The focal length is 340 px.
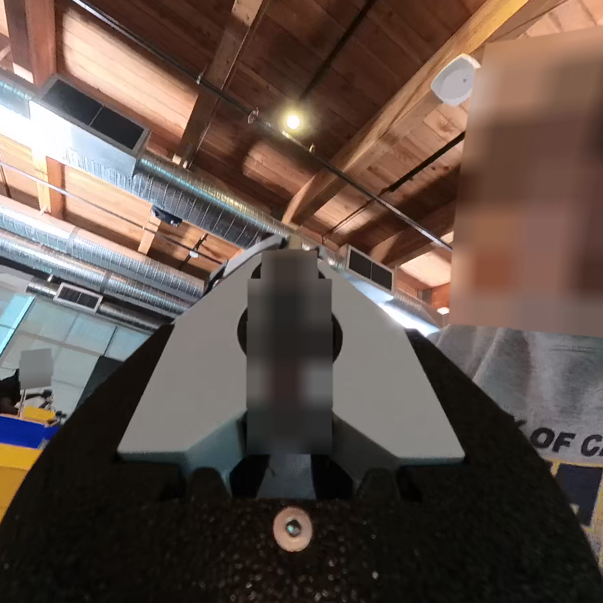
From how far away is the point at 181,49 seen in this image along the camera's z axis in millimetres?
2513

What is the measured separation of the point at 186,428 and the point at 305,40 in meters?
2.92

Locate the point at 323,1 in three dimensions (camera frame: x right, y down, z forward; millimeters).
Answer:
(139, -1919, 2121)

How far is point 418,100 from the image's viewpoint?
2.25m

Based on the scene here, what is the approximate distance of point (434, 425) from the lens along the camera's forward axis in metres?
0.07

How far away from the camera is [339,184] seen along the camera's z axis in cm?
297.2

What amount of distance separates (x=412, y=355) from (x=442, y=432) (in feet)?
0.07

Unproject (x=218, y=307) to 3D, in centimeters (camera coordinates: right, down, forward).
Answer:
(-2.5, 0.1, 10.1)

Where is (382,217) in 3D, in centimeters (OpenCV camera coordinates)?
(91.1, -95.4, 383.1)

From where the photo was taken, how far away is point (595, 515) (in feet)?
0.70

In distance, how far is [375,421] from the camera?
0.07 metres

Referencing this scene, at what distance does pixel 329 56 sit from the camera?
7.819ft

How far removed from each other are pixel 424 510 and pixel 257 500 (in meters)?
0.03

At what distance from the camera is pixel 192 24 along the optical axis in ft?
7.70

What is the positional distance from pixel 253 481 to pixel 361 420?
2.34 inches

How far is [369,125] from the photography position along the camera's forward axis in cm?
277.6
